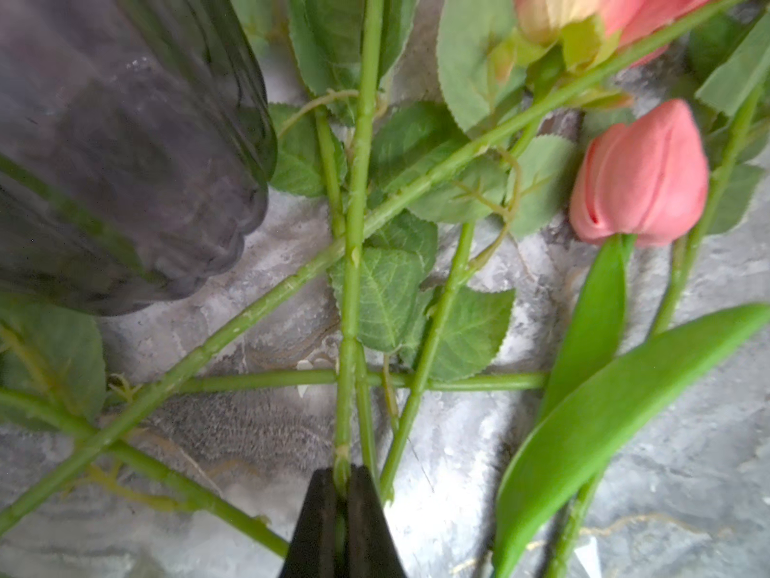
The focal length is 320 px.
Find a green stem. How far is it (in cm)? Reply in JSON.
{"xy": [459, 275], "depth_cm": 11.5}
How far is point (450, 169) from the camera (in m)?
0.10
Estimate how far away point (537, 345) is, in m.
0.13
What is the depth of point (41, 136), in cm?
5.0
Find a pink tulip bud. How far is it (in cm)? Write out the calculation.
Location: (642, 181)
Endpoints: (612, 127), (665, 244)
Span in the image = √((665 - 612)² + (244 - 127)²) = 128 px
True span ≈ 4.4 cm
Depth = focal length × true span / span in the image = 320 × 4.4 / 128 = 11.0 cm
